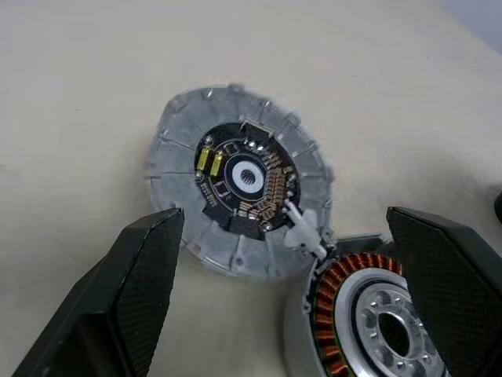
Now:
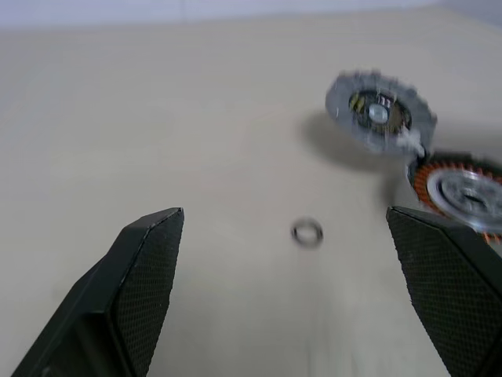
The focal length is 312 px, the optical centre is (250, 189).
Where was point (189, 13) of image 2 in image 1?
out of view
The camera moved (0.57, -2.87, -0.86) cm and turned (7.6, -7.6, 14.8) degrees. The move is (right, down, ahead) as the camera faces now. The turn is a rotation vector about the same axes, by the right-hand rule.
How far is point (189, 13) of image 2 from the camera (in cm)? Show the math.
In image 1: out of view, so can't triangulate
Estimated depth ≈ 48.4 cm
